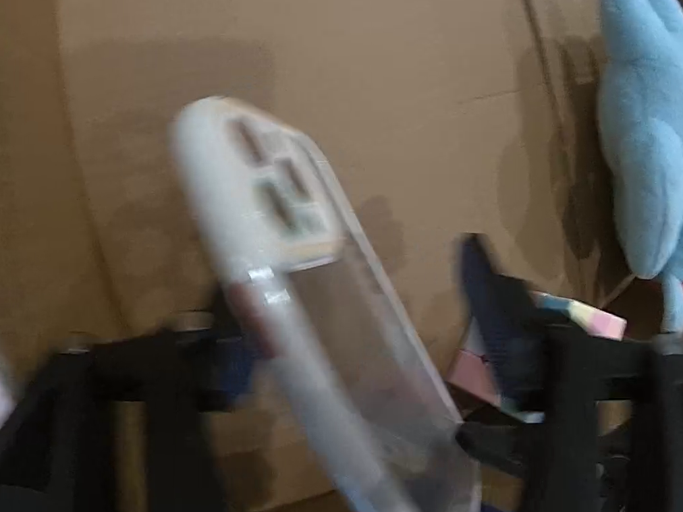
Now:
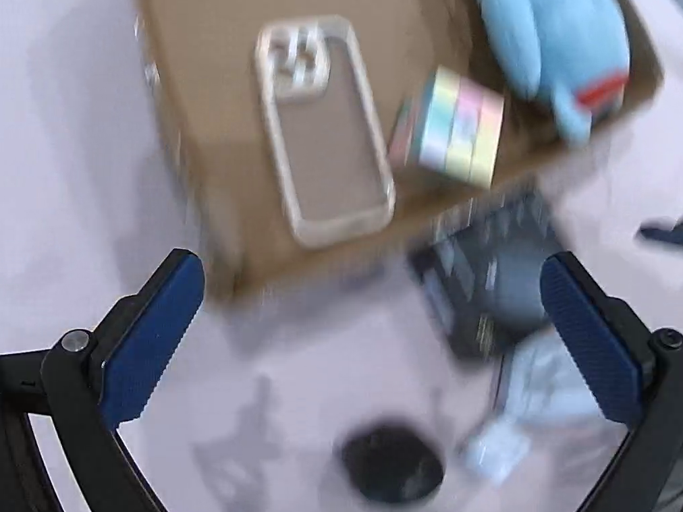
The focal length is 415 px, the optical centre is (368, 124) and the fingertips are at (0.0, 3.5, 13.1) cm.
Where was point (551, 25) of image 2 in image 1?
out of view
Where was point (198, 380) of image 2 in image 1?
out of view
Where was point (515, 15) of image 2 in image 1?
[669, 171]
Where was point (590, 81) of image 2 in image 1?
out of view
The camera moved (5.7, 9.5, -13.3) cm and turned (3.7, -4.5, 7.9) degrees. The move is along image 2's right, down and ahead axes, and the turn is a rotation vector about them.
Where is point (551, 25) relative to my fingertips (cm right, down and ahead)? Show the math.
Match in image 1: out of view, so can't triangulate
Depth by eye ≈ 28.9 cm
Right of the camera ≈ 13.9 cm
Down from the camera ≈ -7.6 cm
Offset = (right, down, depth) − fingertips = (13.9, -7.6, 28.9) − (0.0, 3.5, 13.1) = (13.9, -11.1, 15.8) cm
Between the fingers? no
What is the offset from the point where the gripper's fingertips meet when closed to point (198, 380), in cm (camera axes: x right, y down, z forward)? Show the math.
Match in image 1: out of view, so can't triangulate
Depth by eye ≈ 20.4 cm
Right of the camera ≈ -10.5 cm
Down from the camera ≈ 15.8 cm
Offset = (right, down, depth) − fingertips = (-10.5, 15.8, 20.4) − (0.0, 3.5, 13.1) = (-10.5, 12.3, 7.3) cm
Between the fingers? no
